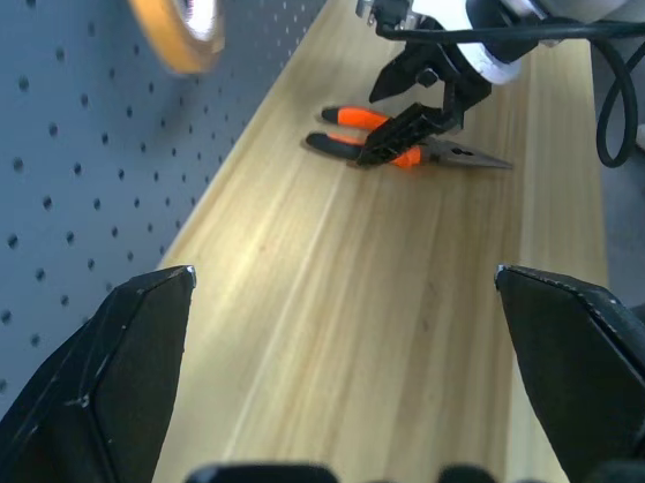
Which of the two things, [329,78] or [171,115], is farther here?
[329,78]

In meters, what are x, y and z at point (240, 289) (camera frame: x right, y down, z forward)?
(-0.053, 0.032, 0.295)

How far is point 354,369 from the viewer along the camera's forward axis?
262 mm

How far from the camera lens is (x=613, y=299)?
7.8cm

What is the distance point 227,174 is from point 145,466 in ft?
0.994

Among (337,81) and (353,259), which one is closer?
(353,259)

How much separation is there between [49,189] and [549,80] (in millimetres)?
426

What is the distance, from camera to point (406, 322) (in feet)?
0.918

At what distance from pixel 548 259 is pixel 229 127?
25.7 centimetres

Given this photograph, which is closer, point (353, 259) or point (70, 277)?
point (70, 277)

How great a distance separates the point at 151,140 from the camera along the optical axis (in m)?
0.274

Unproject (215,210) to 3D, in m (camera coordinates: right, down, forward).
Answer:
(-0.080, -0.023, 0.337)

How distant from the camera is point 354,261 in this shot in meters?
0.308

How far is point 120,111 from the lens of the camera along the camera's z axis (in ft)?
0.796

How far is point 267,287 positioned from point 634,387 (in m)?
0.245

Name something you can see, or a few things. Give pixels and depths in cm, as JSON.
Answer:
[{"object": "handles", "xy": [360, 119], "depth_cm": 38.7}]

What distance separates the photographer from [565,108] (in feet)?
1.328

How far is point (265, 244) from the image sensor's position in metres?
0.316
